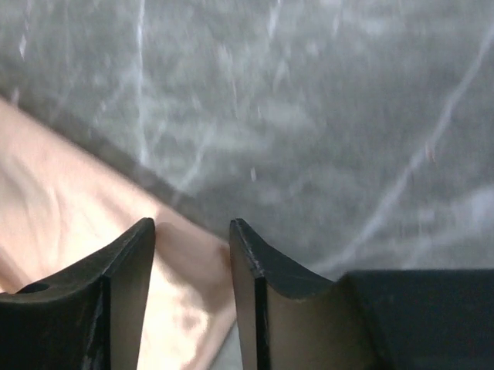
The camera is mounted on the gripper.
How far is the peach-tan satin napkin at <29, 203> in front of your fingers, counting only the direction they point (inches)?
1.3 inches.
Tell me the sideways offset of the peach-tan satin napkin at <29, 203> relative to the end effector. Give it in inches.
Left: 3.8 inches.
